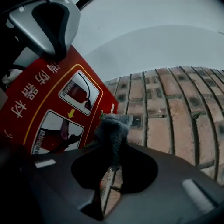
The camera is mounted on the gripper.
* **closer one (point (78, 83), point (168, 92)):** Point (78, 83)
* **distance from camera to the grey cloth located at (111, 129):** 112mm
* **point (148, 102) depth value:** 176mm
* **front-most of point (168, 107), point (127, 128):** Point (127, 128)
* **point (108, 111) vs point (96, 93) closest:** Point (96, 93)
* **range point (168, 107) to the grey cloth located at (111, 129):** 157mm
